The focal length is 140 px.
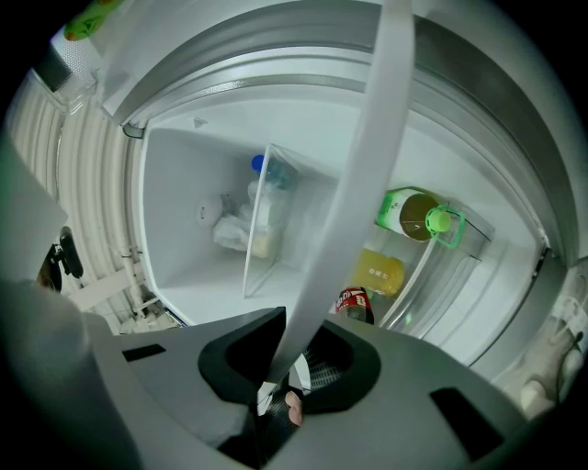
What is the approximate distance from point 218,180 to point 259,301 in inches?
16.03

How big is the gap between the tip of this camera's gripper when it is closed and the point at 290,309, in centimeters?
33.0

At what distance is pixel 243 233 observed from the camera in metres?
0.45

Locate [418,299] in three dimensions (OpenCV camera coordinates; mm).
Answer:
(265, 129, 223)

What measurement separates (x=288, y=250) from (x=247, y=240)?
8.28 inches

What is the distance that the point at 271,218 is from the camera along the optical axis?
0.40 meters

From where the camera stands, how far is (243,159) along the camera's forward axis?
433 millimetres

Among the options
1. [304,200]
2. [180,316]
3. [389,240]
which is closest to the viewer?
[180,316]

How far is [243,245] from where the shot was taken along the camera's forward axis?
1.569ft

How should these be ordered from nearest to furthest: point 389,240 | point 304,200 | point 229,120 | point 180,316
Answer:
point 229,120 < point 180,316 < point 389,240 < point 304,200

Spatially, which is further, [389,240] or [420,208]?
[389,240]

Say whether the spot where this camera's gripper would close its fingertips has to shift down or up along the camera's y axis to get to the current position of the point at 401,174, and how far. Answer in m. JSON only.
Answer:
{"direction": "up", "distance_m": 0.172}

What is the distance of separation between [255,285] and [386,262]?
0.39 meters

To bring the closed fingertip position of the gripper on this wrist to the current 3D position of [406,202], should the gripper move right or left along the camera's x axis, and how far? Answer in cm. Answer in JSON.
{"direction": "right", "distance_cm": 20.4}

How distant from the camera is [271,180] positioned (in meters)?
0.35

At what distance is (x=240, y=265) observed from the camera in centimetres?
52.5

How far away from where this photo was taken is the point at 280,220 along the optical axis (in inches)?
19.25

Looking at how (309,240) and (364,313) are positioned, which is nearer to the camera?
(364,313)

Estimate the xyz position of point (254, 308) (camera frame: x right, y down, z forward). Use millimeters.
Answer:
(-112, 197, 360)

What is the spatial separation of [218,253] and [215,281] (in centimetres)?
13.6

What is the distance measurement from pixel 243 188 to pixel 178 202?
10.91 inches

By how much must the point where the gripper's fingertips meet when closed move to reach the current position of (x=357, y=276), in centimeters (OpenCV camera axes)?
(15.6, 3.5, 19.6)

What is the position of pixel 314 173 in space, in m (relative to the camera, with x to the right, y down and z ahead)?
(0.072, -0.227, 0.453)

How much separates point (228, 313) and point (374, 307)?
0.41 metres

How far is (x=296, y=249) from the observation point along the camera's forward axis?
0.60 m

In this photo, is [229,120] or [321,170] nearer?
[229,120]

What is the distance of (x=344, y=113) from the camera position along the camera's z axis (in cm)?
11.4
